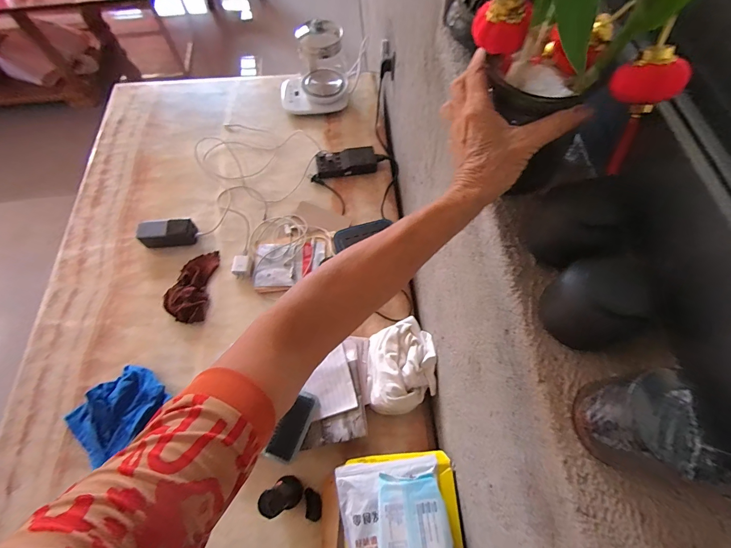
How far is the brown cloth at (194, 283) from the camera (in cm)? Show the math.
Endpoints: (204, 254), (187, 323)
True size: about 17.2 cm
Size in pixels = sqrt((204 - 187)^2 + (323 - 254)^2) = 71 px
Focal length: about 350 px
Depth = focal length * true size / size in pixels = 350 * 17.2 / 71 = 84.8 cm
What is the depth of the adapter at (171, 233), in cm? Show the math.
Endpoints: (135, 236), (198, 231)
True size: about 15.8 cm
Size in pixels = sqrt((198 - 135)^2 + (236 - 231)^2) = 63 px
Depth = focal length * true size / size in pixels = 350 * 15.8 / 63 = 87.8 cm
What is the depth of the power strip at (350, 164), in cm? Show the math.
Endpoints: (315, 166), (378, 158)
True size: about 17.8 cm
Size in pixels = sqrt((378 - 315)^2 + (166 - 158)^2) = 64 px
Depth = focal length * true size / size in pixels = 350 * 17.8 / 64 = 97.3 cm
